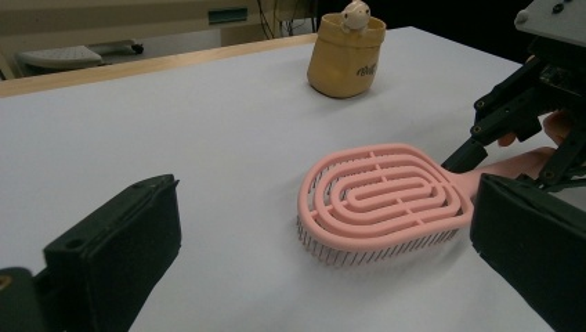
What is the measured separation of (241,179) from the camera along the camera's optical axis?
0.765 feet

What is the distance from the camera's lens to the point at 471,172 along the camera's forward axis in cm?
23.3

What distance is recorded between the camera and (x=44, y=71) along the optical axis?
61.60 inches

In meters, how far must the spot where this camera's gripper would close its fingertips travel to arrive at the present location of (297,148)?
0.160

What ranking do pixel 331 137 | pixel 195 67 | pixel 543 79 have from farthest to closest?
pixel 195 67
pixel 331 137
pixel 543 79

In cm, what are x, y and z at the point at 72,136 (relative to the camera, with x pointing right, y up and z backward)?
(-18.9, 2.6, -25.5)

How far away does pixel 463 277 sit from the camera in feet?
0.602

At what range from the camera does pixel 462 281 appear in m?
0.181

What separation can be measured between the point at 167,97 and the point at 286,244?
0.729 ft

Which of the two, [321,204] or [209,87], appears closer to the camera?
[321,204]

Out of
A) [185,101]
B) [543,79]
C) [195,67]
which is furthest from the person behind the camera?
[195,67]

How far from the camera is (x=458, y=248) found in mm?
200

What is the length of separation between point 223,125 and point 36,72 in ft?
6.038

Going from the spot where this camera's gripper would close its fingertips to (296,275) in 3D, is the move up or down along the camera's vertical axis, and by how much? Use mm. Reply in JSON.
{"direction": "down", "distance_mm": 56}

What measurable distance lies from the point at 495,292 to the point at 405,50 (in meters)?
0.450

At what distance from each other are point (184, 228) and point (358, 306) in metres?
0.115

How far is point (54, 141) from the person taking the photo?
24.7cm

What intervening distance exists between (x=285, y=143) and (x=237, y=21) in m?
1.461

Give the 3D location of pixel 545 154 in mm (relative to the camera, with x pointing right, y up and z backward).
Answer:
(209, 10, -247)

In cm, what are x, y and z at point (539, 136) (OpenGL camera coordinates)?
(27.3, 3.3, -32.9)

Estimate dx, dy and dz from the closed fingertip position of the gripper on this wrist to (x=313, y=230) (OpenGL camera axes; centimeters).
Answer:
(0.2, -2.9, -5.9)

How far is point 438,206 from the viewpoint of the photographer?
19.1 cm

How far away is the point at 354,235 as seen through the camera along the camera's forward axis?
6.58 inches

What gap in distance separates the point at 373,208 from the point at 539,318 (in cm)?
10.9

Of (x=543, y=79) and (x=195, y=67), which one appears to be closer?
(x=543, y=79)

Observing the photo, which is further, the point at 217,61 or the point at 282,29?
the point at 282,29

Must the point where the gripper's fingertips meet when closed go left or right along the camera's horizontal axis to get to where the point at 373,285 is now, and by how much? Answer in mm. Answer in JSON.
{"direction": "right", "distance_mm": 37}
